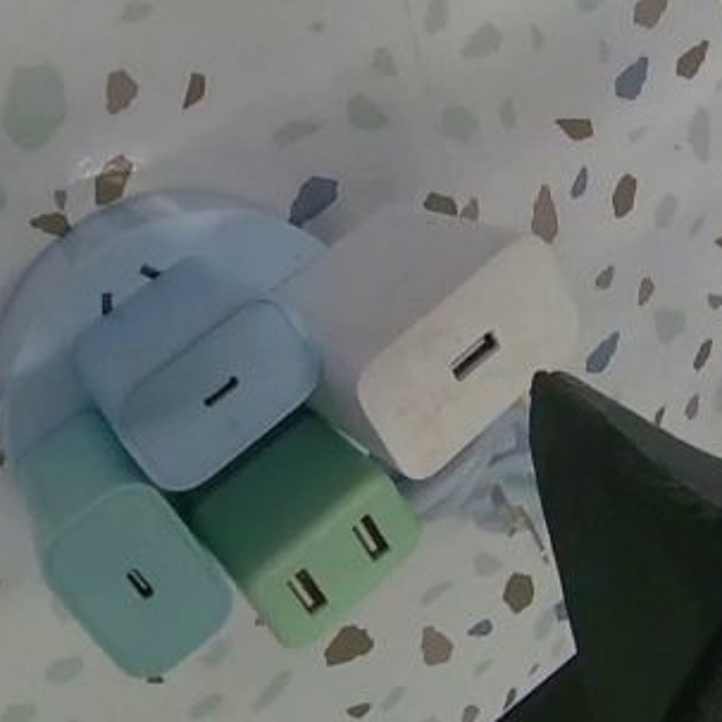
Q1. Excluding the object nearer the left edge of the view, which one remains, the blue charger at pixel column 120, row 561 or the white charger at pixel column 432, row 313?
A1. the white charger

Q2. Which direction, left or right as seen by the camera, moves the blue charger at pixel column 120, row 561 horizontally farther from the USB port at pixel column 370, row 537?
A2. left

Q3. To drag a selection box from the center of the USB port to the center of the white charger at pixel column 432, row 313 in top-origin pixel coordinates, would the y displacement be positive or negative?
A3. negative

